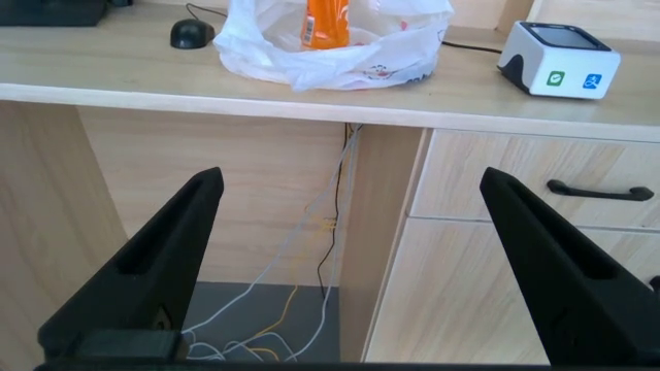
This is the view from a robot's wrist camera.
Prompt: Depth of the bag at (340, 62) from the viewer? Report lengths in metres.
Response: around 0.334m

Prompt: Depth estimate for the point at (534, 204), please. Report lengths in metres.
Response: around 0.110m

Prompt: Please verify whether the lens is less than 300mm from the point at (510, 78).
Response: nope

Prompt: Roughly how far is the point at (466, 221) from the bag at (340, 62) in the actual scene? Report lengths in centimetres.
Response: around 29.3cm

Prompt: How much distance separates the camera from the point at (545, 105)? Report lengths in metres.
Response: around 0.406m

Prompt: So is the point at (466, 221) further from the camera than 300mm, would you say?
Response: yep

